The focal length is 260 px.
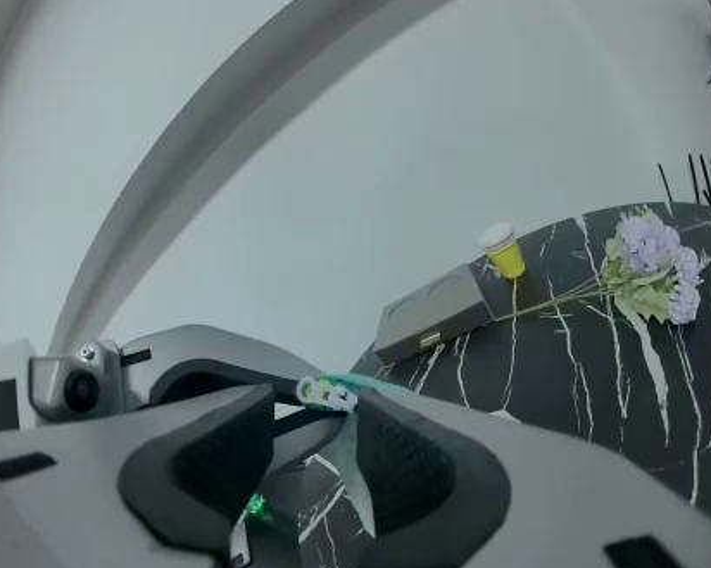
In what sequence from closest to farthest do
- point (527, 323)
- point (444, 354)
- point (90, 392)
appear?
point (90, 392) → point (527, 323) → point (444, 354)

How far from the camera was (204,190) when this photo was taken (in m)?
0.66

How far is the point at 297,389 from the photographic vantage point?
0.383ft

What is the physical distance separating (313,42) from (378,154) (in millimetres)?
365

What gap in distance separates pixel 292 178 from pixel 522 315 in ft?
1.99

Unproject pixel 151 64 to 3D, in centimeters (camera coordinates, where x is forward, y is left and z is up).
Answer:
(40.7, 50.8, 56.2)

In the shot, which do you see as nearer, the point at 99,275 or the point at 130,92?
the point at 130,92

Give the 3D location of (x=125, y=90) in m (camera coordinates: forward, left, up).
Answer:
(0.427, 0.609, 0.522)

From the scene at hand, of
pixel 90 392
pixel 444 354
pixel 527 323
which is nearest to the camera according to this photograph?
pixel 90 392

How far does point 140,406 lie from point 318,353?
73.3 cm

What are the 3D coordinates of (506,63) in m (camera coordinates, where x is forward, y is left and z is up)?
(0.522, -0.428, 0.575)

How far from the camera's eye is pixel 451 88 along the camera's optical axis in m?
0.56

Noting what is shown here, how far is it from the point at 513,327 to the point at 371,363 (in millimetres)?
312

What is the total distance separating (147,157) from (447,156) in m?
0.78

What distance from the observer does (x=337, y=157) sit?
62.5cm

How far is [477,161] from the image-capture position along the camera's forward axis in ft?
2.01

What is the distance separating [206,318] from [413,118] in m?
0.88

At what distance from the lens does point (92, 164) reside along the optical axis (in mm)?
496

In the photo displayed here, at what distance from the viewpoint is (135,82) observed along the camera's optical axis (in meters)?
0.42

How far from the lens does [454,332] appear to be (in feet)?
1.58

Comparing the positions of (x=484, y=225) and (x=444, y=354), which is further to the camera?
(x=484, y=225)

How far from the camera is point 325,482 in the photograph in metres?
0.37
